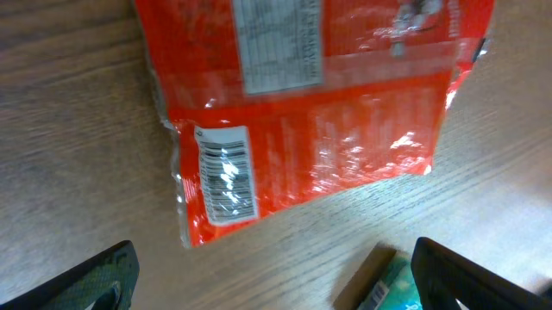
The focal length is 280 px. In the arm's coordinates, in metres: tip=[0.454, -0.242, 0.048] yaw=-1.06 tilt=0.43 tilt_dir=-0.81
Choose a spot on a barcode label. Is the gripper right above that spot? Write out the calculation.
Barcode label: pixel (222, 143)
Where the gripper would land: (250, 216)
Offset right in the picture ≈ -0.010 m
Offset up in the picture ≈ 0.034 m
Picture right, in the arm's axes = (cos(yaw), sin(yaw)) = (cos(-1.06), sin(-1.06)) = (0.489, -0.872)
Picture up, in the arm's axes = (-sin(yaw), cos(yaw)) = (0.872, 0.489)
Move = offset right × picture right + offset up × picture up = -0.010 × (0.489, -0.872) + 0.034 × (0.872, 0.489) = (0.025, 0.025) m
Goal = tip + move = (0.454, -0.242) + (0.025, 0.025) = (0.479, -0.217) m
Length of the move = √(0.025² + 0.025²) = 0.035 m
Lined up (within 0.02 m)? 0.035 ≥ 0.02, so no
